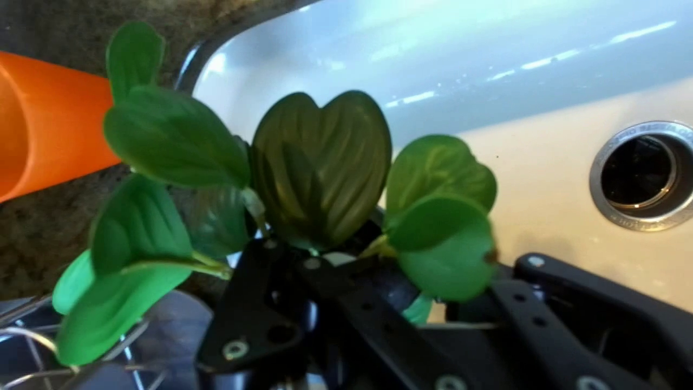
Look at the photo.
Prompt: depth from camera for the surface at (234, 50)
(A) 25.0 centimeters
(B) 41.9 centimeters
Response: A

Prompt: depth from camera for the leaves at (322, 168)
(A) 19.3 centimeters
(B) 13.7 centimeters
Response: B

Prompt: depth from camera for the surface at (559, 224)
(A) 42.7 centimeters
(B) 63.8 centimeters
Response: A

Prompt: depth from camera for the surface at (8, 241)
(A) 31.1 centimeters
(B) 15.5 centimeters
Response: A

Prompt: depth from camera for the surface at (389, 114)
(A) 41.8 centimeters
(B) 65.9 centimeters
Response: A

